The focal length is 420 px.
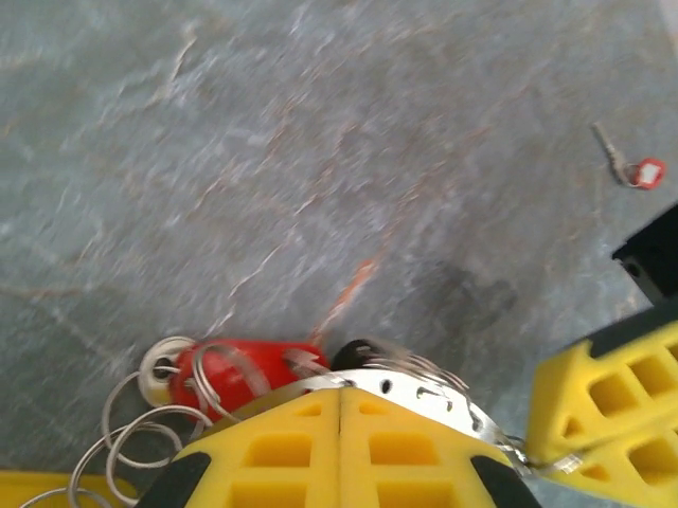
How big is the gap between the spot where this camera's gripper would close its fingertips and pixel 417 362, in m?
0.038

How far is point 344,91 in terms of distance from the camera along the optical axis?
16.0 cm

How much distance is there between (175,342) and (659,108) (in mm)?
478

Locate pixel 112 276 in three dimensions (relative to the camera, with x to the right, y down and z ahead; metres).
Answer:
(-0.056, 0.005, 0.104)

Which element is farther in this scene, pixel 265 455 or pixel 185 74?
pixel 185 74

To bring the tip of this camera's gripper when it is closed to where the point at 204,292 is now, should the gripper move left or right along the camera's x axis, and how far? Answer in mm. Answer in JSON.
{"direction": "left", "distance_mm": 37}

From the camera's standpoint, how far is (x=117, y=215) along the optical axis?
0.351 feet

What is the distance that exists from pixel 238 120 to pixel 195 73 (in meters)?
0.018

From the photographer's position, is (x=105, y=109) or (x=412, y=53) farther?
(x=412, y=53)

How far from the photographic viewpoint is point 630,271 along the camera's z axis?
0.580ft

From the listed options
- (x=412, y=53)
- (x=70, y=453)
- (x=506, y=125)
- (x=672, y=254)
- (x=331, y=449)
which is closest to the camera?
(x=331, y=449)

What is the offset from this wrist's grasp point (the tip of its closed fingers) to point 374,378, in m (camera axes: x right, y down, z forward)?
(0.010, -0.002, 0.017)

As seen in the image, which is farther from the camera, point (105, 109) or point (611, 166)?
point (611, 166)

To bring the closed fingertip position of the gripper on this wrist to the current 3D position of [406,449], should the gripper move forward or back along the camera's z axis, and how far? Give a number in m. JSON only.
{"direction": "back", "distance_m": 0.021}

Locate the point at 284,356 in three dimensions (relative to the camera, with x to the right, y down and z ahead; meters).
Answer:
(-0.014, 0.028, 0.114)

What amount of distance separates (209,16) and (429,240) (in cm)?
11.4

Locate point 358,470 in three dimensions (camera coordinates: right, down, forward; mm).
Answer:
(4, 31, 60)

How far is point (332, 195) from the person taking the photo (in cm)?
14.8

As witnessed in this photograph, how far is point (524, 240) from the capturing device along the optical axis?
8.49 inches

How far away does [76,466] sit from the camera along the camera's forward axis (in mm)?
93

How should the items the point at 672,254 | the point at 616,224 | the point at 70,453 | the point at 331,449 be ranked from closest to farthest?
the point at 331,449 < the point at 70,453 < the point at 672,254 < the point at 616,224

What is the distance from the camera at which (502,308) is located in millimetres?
195

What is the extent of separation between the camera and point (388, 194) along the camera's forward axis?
0.539 ft

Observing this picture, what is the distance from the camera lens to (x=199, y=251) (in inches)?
4.64

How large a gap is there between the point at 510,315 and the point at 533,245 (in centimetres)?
4.7

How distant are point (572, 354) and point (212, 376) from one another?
106 millimetres

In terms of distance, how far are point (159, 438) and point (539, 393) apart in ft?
0.384
